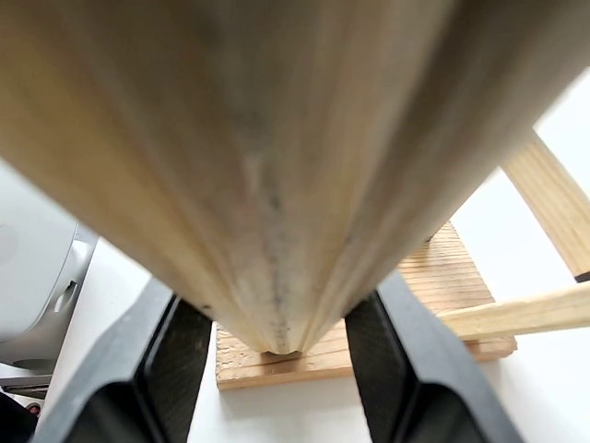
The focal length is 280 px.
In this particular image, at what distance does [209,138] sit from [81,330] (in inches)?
9.84

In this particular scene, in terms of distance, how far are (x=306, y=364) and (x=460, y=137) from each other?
156 millimetres

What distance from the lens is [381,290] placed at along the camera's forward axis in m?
0.068

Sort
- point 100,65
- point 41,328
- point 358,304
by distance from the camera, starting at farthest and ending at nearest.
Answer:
point 41,328 → point 358,304 → point 100,65

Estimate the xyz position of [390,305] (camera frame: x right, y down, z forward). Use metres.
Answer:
(0.023, 0.015, 0.064)

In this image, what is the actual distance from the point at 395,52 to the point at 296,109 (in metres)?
0.011

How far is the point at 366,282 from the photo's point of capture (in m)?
0.065

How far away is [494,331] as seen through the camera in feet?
0.460

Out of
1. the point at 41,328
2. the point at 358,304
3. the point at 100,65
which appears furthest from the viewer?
the point at 41,328

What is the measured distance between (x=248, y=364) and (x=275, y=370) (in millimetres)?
16

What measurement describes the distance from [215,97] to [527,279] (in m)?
0.352

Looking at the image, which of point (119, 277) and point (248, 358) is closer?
point (248, 358)

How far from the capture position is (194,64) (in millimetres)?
28

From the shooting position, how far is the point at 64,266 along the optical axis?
232 mm

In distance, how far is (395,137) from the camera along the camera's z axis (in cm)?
3.5

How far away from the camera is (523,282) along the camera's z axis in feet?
0.901

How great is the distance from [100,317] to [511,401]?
1.072 feet

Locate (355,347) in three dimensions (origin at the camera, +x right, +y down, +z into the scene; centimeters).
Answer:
(1.9, 3.0, 7.8)

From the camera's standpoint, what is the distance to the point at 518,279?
27.6cm

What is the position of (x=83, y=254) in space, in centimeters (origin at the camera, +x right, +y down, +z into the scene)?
(-18.0, 1.4, 24.7)

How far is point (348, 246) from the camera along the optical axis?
5.1cm

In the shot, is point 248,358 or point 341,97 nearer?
point 341,97

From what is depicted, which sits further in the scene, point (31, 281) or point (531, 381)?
point (531, 381)
